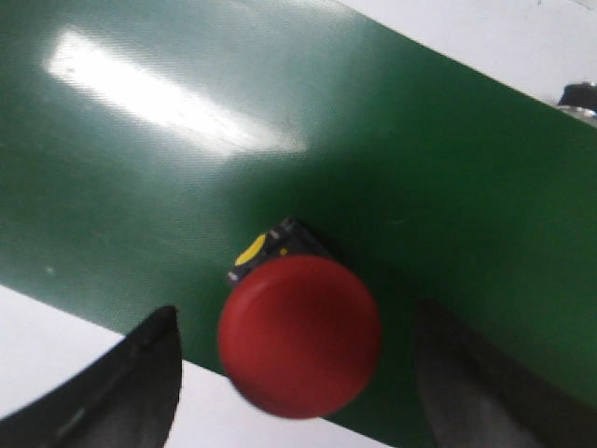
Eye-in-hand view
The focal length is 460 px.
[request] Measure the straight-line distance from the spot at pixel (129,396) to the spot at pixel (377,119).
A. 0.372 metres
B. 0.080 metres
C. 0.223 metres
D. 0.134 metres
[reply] D. 0.134 metres
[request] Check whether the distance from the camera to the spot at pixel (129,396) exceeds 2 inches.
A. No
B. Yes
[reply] B. Yes
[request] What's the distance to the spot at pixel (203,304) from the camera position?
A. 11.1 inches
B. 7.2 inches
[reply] B. 7.2 inches
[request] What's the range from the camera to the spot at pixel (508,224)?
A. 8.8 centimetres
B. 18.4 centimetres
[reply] B. 18.4 centimetres
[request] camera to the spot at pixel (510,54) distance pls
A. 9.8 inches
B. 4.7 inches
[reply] A. 9.8 inches
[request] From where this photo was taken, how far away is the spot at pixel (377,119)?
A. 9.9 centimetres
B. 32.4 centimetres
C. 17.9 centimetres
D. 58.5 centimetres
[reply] C. 17.9 centimetres
